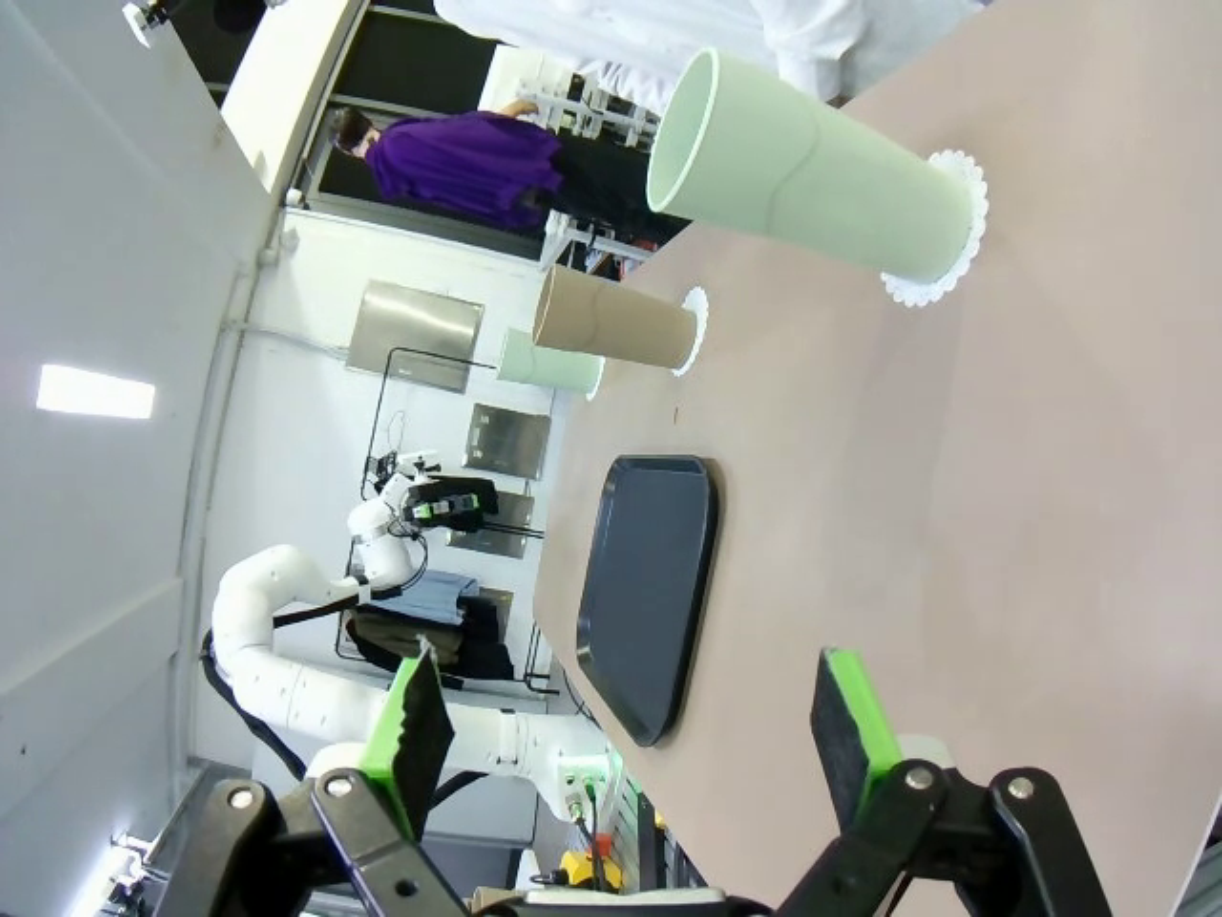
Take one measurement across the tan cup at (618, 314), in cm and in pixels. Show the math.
True size: about 7.1 cm
Edges: (608, 356), (625, 288)
Size in pixels = sqrt((625 - 608)^2 + (356 - 288)^2) = 70 px
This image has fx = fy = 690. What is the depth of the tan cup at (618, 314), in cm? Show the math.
Depth = focal length * true size / size in pixels = 690 * 7.1 / 70 = 70.0 cm
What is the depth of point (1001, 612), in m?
0.263
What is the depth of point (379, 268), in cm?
433.6
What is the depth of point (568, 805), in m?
1.032
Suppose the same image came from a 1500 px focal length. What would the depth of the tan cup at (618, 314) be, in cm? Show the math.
Depth = focal length * true size / size in pixels = 1500 * 7.1 / 70 = 152.1 cm
